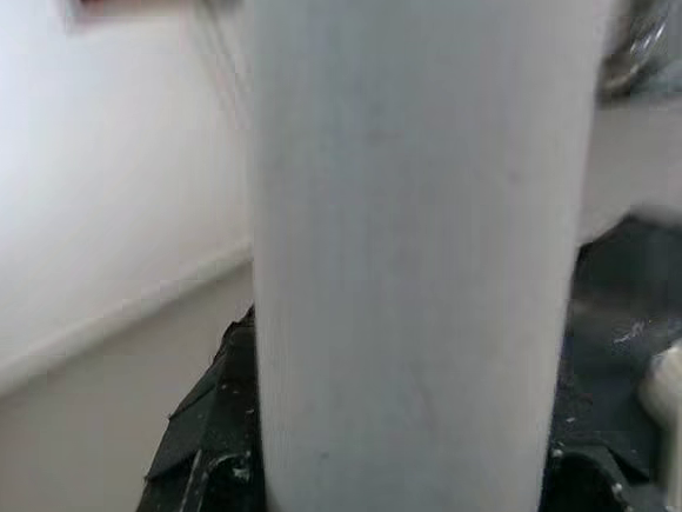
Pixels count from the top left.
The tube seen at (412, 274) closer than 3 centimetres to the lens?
No
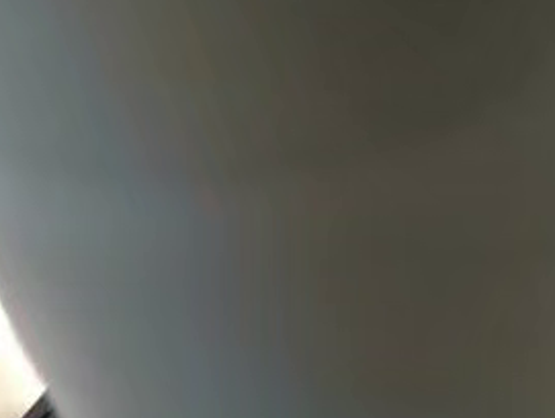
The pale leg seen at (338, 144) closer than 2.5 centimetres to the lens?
No
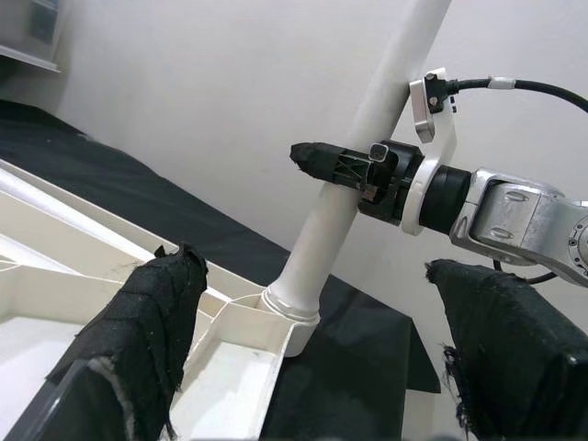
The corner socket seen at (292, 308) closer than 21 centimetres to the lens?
No
